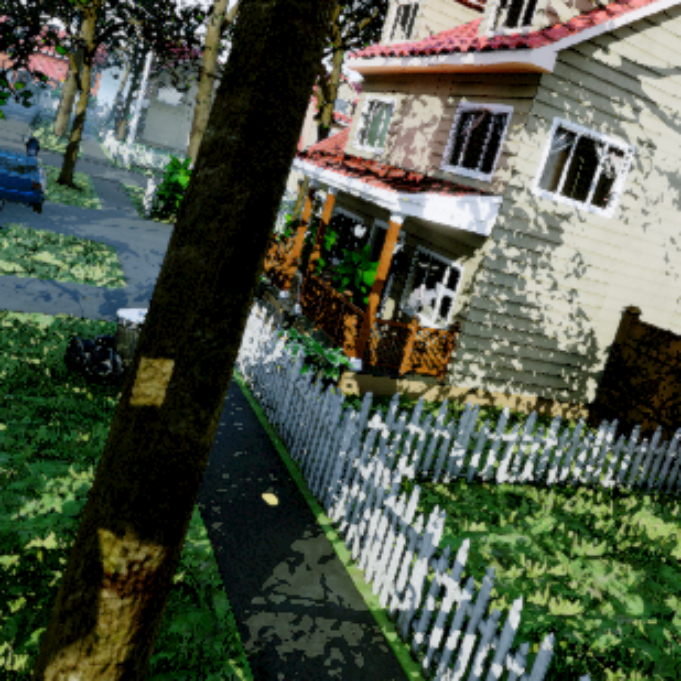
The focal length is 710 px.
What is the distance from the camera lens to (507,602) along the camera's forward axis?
718 centimetres

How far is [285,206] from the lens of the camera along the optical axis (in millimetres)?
44778

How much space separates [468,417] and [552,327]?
15.3 feet

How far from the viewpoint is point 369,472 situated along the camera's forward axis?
24.1ft

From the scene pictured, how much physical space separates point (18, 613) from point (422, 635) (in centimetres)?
312

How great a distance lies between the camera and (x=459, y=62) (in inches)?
509

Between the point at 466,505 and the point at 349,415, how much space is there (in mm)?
1935

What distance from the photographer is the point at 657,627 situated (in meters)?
7.32

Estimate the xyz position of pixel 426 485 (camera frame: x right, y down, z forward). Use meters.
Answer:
(1.18, 1.87, 9.34)

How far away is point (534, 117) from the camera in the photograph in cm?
1157

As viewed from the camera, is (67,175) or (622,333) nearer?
(622,333)

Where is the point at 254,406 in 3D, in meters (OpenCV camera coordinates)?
(-1.20, 0.93, 10.75)

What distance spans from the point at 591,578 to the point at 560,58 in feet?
27.1

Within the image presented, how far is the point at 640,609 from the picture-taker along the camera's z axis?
758cm

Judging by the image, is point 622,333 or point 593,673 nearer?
point 593,673

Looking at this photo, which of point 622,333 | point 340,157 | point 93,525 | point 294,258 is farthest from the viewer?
point 340,157

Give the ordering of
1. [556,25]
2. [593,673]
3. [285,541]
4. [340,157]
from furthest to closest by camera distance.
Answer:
1. [340,157]
2. [556,25]
3. [285,541]
4. [593,673]

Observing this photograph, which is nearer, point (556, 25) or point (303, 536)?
point (303, 536)

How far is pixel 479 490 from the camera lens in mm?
9478

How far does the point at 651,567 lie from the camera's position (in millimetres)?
8480

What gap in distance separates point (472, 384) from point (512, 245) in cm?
266

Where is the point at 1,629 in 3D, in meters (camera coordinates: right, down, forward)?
(-2.39, 2.04, 5.57)

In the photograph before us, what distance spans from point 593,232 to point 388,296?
459 centimetres
